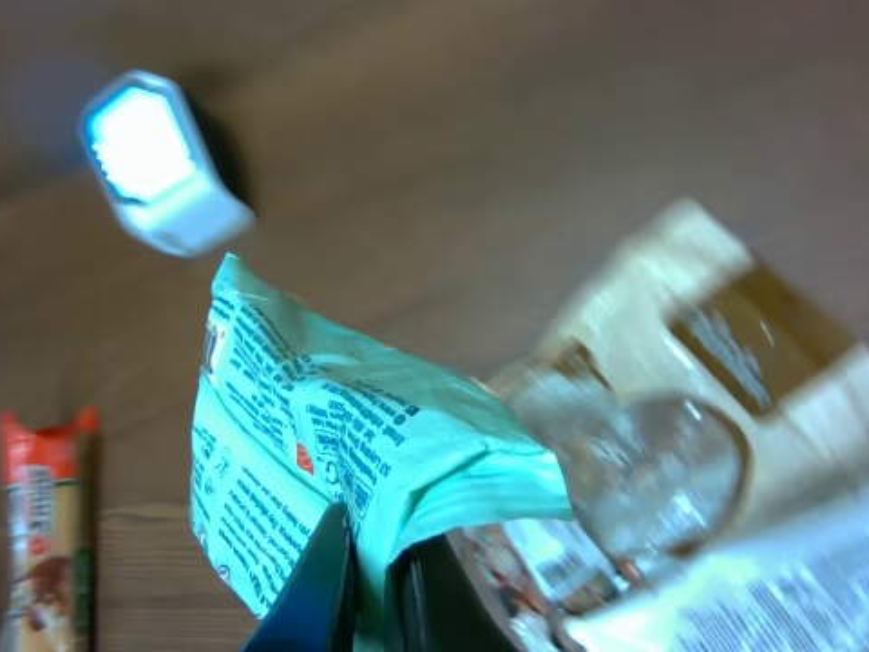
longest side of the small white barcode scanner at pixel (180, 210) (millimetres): 153
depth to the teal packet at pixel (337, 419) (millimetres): 96
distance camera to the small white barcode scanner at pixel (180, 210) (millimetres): 475
